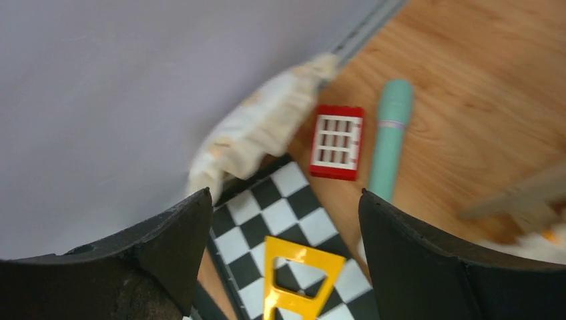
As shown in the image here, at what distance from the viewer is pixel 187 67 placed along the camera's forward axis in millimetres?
314

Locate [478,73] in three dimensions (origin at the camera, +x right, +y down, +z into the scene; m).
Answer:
(0.272, -0.128, 0.407)

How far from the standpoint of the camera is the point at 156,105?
12.51 inches

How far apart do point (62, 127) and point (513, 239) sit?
0.500 metres

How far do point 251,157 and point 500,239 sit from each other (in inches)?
12.49

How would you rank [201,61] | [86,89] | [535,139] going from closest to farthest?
1. [86,89]
2. [201,61]
3. [535,139]

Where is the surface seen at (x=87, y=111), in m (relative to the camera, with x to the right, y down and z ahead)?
(-0.186, -0.048, 0.266)

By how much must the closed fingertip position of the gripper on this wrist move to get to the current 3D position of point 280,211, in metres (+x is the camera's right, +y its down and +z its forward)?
(-0.008, 0.045, 0.220)

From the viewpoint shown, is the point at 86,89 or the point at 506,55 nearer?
the point at 86,89

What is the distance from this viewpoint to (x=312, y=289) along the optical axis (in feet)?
1.092

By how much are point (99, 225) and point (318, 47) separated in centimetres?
41.6

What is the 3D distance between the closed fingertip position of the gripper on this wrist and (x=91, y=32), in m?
0.210

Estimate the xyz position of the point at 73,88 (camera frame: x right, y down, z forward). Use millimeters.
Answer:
(-183, -63, 243)

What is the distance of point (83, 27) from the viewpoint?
8.62 inches

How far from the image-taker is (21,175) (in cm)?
26.1

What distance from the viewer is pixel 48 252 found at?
349 millimetres

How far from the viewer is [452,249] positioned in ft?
0.253

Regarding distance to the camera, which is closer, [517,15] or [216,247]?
[216,247]

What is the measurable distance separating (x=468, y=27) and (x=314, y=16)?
23.4 centimetres

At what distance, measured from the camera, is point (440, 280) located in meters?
0.072

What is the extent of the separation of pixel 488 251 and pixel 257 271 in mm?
310

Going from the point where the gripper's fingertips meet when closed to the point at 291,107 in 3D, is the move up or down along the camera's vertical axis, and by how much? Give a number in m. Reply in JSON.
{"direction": "up", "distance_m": 0.083}

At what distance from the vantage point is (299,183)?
37.5cm

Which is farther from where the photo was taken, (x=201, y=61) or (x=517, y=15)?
(x=517, y=15)

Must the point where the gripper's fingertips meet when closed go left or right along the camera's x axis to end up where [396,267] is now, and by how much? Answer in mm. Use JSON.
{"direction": "right", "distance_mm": 39}

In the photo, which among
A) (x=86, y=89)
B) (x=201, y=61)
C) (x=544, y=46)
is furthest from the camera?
(x=544, y=46)

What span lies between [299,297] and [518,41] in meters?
0.463
